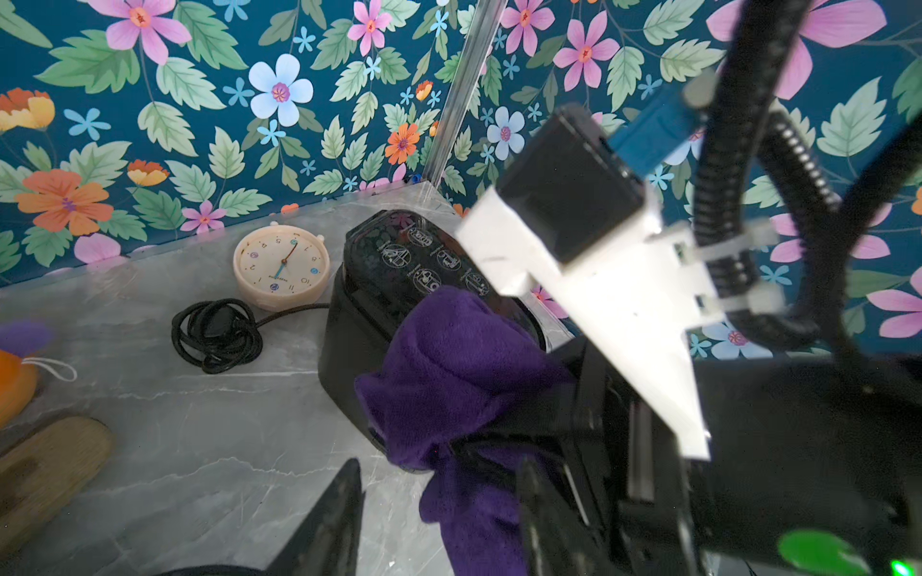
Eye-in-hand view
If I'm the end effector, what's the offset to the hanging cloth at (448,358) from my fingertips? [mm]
Roughly 1 mm to the right, 3 mm up and 46 mm forward.
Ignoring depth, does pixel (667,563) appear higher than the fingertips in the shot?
No.
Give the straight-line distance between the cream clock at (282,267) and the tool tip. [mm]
approx 443 mm
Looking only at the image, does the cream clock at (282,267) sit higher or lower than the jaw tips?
The cream clock at (282,267) is higher in the image.
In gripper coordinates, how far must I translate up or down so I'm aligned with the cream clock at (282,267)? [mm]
The up/down offset of the cream clock at (282,267) from the tool axis, in the end effector's frame, is 93 mm down.
